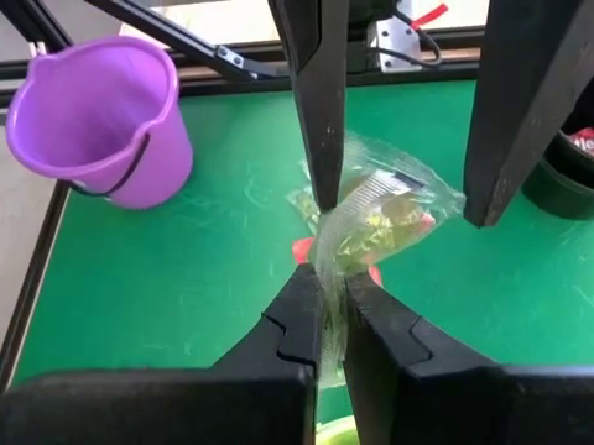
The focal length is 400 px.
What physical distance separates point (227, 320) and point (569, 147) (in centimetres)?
34.2

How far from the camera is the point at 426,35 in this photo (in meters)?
0.503

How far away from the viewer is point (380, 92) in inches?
20.03

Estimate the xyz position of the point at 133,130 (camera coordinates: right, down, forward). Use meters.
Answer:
(-0.203, -0.114, 0.499)

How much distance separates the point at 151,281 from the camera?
43.9 cm

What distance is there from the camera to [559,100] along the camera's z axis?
0.091 m

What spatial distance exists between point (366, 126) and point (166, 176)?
0.240 meters

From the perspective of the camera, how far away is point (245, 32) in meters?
0.577

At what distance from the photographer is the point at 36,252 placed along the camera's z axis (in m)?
0.472

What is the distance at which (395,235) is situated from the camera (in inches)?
3.80

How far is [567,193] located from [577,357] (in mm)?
148

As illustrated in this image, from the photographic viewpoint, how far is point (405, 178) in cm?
9.7

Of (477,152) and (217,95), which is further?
(217,95)

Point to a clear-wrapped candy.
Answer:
(383, 211)

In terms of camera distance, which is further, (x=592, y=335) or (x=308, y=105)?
(x=592, y=335)

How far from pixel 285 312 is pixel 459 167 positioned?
423 millimetres

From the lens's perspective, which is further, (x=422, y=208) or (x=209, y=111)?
(x=209, y=111)

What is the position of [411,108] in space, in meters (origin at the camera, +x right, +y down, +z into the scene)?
(0.140, -0.140, 0.492)
